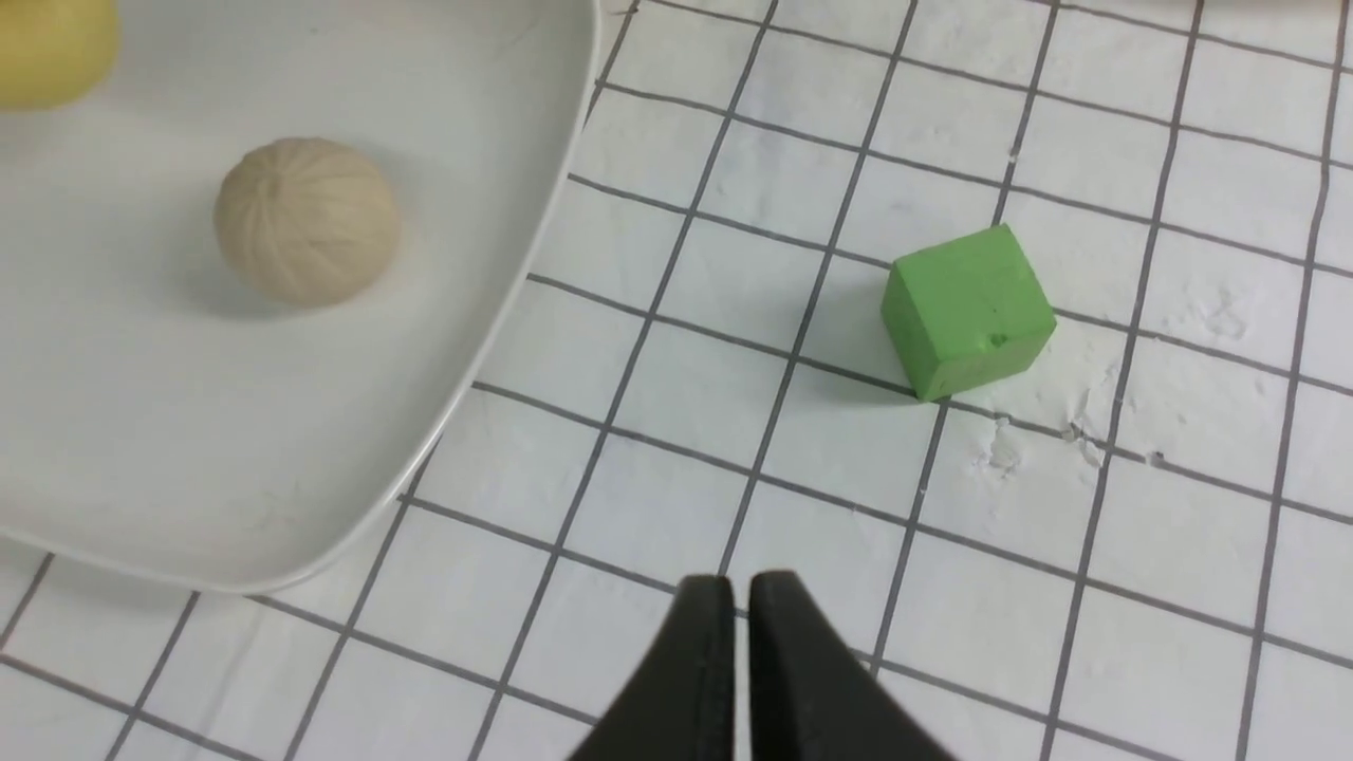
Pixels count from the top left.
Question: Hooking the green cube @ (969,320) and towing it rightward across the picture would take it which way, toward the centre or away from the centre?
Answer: away from the centre

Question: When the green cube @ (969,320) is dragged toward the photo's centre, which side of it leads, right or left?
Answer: left

